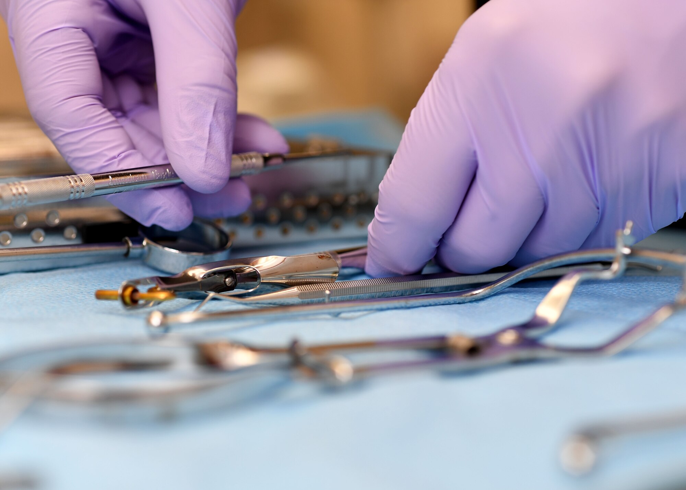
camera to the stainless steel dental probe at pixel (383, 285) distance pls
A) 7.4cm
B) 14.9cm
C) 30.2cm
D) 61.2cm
C)
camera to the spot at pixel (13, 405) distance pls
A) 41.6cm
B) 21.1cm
B)
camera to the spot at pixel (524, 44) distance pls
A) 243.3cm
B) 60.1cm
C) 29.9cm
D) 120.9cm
C)
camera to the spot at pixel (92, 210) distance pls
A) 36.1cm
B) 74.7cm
A)
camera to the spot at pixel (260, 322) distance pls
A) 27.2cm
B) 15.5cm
A)
